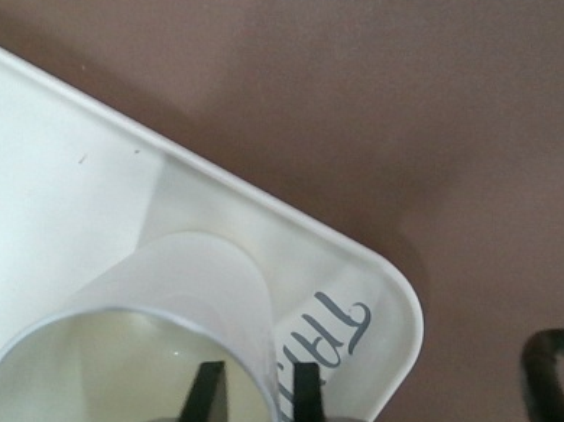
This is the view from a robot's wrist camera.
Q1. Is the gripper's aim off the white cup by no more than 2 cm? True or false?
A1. false

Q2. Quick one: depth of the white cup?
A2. 19.0 cm

